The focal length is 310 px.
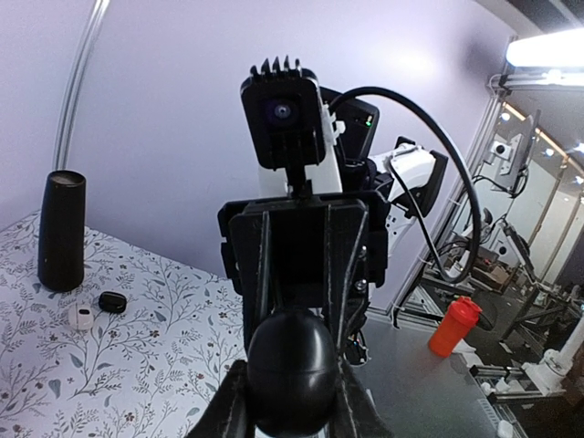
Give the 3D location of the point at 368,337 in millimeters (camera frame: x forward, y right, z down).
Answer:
(721, 198, 306)

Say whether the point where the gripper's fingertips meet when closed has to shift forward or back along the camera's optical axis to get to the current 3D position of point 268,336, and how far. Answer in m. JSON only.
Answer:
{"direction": "back", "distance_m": 0.019}

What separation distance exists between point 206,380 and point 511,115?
0.931m

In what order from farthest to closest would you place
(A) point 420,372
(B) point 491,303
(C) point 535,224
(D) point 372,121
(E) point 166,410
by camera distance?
1. (C) point 535,224
2. (B) point 491,303
3. (A) point 420,372
4. (E) point 166,410
5. (D) point 372,121

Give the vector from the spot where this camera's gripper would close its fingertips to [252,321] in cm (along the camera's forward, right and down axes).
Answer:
(2.5, -1.5, -0.9)

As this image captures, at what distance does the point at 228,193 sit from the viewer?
73.3 centimetres

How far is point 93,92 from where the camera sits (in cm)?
63.9

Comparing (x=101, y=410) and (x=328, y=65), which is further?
(x=328, y=65)

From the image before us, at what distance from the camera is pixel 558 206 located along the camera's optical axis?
3334 mm

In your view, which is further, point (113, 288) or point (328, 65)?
point (328, 65)

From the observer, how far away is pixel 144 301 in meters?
0.554

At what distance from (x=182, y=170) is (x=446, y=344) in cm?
82.3

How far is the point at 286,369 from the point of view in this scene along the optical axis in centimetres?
6.7

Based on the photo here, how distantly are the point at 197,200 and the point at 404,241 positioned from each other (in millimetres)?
550

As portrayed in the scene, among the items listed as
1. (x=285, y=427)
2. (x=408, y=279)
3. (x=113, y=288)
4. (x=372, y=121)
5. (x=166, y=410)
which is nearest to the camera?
(x=285, y=427)

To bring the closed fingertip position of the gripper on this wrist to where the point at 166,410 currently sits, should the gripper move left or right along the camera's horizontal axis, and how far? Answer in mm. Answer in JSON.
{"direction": "left", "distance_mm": 175}

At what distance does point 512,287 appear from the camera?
11.437 ft

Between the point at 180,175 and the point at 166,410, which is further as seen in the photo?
the point at 180,175

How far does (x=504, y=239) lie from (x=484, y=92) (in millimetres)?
415

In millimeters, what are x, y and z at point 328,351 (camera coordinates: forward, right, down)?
(74, 10, 35)

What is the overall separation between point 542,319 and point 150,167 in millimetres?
3761

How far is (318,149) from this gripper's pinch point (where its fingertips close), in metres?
0.106

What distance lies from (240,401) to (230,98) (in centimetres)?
68.3

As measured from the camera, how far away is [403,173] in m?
0.420

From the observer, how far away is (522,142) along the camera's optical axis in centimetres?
59.4

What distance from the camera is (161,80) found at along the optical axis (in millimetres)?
642

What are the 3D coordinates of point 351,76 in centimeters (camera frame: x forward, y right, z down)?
(65.4, 14.3, -31.6)
